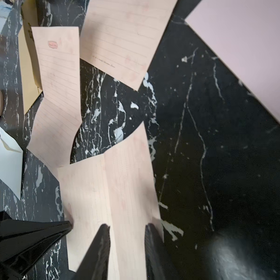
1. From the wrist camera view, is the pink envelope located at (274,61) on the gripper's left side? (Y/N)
N
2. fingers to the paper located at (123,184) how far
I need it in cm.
about 7 cm
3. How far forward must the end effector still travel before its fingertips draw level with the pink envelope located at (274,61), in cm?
about 4 cm
